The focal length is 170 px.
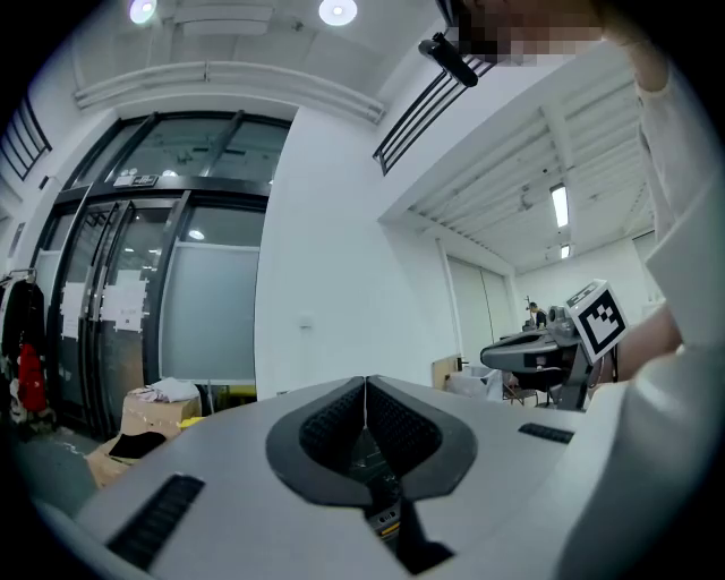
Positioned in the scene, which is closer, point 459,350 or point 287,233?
point 287,233

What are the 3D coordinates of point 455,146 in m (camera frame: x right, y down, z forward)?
(0.746, -1.157, 0.994)

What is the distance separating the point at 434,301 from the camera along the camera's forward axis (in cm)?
207.6

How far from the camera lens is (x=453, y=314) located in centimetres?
220.6

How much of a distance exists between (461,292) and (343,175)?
2.640 m

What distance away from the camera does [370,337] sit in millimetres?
1518

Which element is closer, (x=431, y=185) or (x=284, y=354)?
(x=284, y=354)

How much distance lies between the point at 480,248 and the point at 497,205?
4.671 ft

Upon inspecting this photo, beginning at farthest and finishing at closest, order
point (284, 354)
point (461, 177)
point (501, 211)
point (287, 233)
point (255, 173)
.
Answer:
point (501, 211), point (255, 173), point (461, 177), point (287, 233), point (284, 354)

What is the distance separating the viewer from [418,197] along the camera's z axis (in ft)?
5.219

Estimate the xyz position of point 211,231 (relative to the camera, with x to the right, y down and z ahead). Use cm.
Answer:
(-154.2, -63.2, 135.9)

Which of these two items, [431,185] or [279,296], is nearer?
[279,296]

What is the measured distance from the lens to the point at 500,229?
248.8 centimetres

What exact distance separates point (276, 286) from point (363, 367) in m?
0.986

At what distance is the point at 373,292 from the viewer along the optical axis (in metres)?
1.646

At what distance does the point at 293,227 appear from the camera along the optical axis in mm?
1405

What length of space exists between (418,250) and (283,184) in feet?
5.830

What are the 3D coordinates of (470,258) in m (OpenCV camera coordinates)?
(2.218, -0.693, 3.077)

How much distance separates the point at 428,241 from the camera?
2357 millimetres

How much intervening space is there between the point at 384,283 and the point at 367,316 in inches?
16.12

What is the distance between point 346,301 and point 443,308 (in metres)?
1.408

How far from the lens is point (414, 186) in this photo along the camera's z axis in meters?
1.441

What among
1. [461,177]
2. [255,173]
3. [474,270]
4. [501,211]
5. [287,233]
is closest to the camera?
[287,233]
